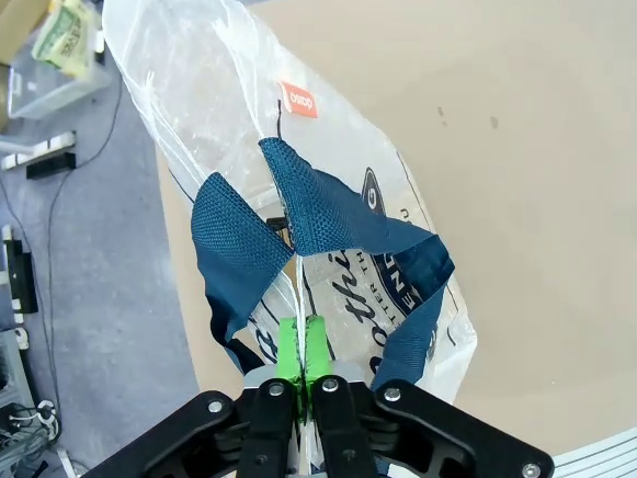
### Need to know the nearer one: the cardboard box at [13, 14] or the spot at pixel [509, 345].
spot at pixel [509, 345]

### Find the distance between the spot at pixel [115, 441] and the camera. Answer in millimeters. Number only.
1501

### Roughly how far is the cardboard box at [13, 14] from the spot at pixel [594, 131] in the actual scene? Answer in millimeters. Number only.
1936

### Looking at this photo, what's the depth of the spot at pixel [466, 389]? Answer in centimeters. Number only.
39.6

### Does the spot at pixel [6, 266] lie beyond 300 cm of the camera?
no

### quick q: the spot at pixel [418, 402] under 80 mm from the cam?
no

